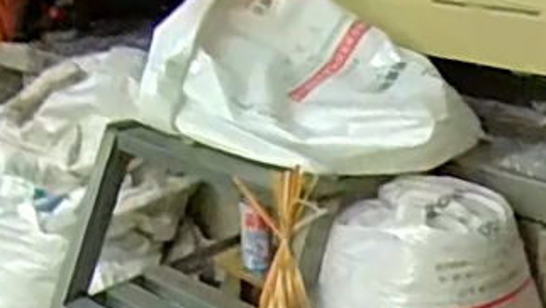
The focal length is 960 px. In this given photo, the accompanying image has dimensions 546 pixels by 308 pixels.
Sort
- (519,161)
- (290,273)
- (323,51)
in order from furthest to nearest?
(323,51)
(519,161)
(290,273)

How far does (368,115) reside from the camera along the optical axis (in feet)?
4.639

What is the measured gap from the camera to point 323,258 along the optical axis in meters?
1.357

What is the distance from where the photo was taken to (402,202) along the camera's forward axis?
1377mm

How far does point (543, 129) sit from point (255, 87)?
508 millimetres

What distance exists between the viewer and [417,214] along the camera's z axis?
1.348 meters

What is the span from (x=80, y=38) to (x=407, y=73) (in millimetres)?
1254

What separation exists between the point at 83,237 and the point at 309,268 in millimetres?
446

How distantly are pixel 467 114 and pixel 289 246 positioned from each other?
1.341 feet

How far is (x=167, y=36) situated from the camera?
5.032ft

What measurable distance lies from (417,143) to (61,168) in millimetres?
807

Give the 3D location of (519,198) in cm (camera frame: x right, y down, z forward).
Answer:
(37.9, 6.8, 144.8)

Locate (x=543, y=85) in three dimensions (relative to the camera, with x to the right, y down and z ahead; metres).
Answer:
(0.471, -0.121, 1.647)

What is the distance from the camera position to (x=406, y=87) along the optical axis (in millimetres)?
1559

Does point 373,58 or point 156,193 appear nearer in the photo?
point 373,58

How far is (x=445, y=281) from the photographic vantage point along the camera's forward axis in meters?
1.284

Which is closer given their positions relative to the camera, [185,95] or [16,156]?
[185,95]

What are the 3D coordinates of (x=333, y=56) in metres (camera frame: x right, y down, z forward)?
(0.100, -0.162, 1.601)

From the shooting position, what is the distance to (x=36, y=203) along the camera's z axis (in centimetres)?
174.7

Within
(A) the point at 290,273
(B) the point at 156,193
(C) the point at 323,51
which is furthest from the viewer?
(B) the point at 156,193

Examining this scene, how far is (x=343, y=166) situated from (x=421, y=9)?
0.383 metres

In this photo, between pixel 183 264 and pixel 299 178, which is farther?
pixel 183 264
